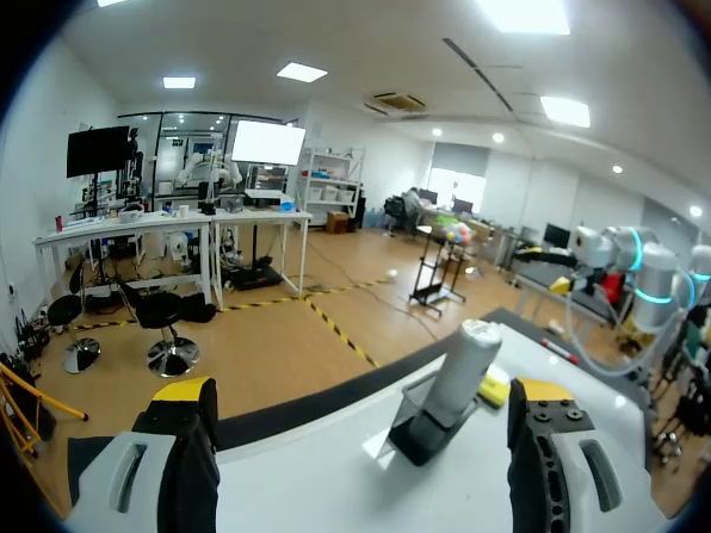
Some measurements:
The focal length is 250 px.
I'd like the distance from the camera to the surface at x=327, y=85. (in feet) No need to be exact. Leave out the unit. 11
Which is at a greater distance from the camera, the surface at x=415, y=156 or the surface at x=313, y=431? surface at x=415, y=156
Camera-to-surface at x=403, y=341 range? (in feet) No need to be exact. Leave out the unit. 6
